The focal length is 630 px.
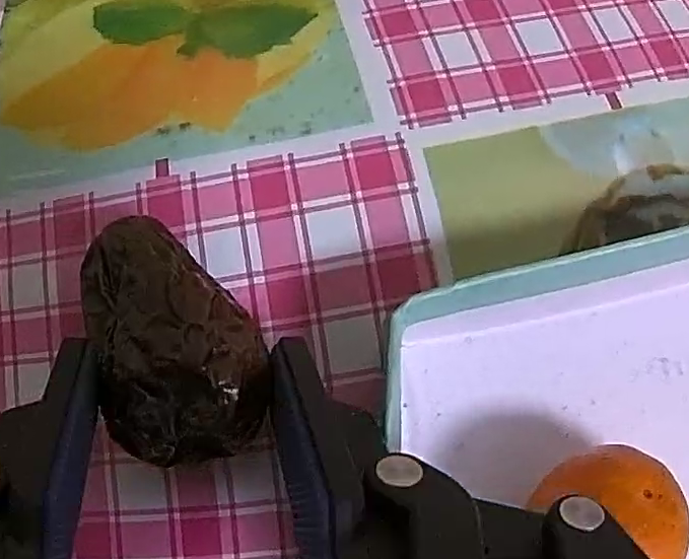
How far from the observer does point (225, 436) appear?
0.352ft

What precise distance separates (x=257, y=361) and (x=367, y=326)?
0.04m

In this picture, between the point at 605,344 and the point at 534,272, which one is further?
the point at 605,344

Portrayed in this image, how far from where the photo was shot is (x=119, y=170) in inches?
5.99

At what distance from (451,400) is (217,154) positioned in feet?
0.27

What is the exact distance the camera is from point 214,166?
5.96 inches

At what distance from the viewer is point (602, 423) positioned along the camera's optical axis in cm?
13.2

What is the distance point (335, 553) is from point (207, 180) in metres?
0.10

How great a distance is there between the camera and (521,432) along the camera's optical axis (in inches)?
5.19

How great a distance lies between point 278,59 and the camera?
163 millimetres

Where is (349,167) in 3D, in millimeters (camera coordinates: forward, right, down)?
(150, 2, -27)

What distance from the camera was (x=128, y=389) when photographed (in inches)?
4.08

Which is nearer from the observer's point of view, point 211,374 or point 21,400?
point 211,374

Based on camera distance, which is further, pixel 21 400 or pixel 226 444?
pixel 21 400

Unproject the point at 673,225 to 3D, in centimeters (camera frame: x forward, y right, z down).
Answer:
(14.5, 8.6, -1.0)

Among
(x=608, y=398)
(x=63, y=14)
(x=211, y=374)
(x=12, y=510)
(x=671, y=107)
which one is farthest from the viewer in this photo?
(x=63, y=14)

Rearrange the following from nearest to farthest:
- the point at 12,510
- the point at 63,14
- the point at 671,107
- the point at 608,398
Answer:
1. the point at 12,510
2. the point at 608,398
3. the point at 671,107
4. the point at 63,14

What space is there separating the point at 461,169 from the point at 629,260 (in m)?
0.05

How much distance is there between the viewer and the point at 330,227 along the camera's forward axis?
146 mm

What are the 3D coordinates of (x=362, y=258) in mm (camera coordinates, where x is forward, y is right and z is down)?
(145, 4, -5)

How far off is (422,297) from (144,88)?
0.335 ft

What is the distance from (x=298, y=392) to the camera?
0.10m
